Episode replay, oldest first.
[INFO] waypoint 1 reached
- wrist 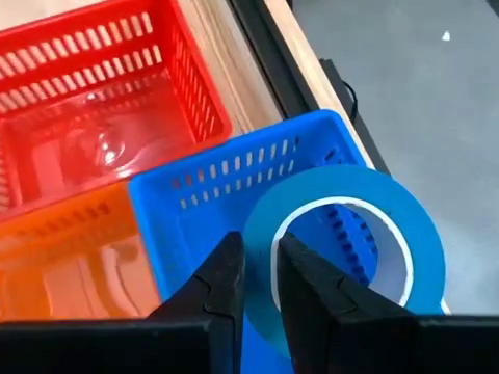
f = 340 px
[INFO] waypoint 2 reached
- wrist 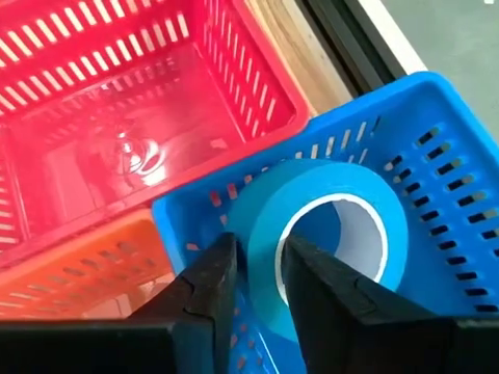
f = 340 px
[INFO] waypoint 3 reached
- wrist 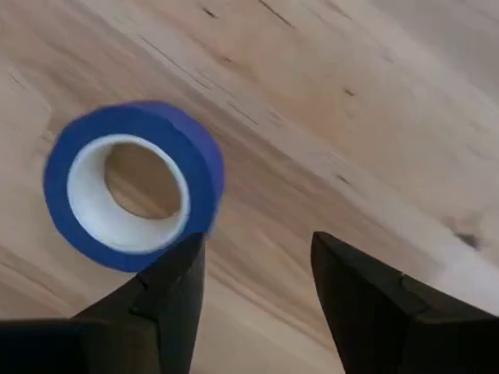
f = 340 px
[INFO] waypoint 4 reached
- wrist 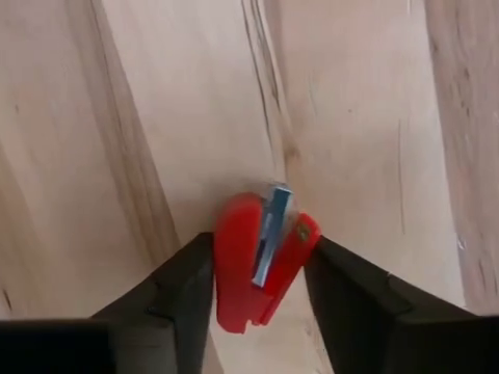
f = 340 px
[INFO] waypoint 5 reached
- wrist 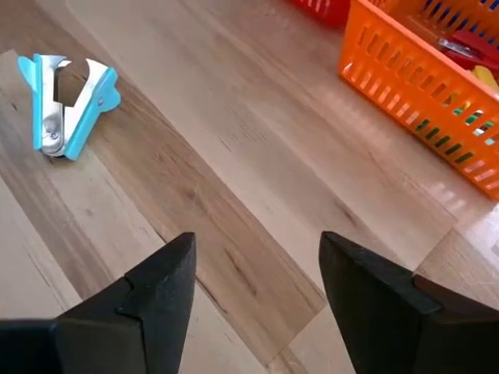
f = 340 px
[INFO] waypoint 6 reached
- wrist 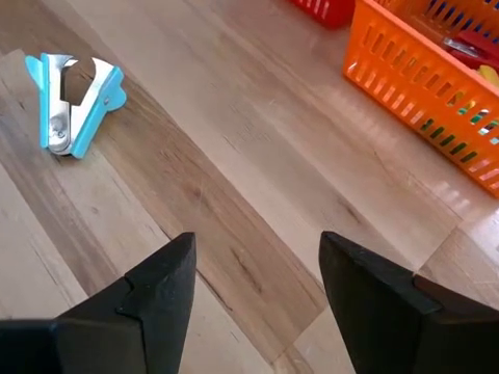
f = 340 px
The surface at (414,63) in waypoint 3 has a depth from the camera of 12 cm.
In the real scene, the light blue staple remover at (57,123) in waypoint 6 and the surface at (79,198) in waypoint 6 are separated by 4 cm, point to point.
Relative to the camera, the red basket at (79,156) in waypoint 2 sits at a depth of 18 cm.
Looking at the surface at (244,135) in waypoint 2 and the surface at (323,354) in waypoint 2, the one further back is the surface at (244,135) in waypoint 2.
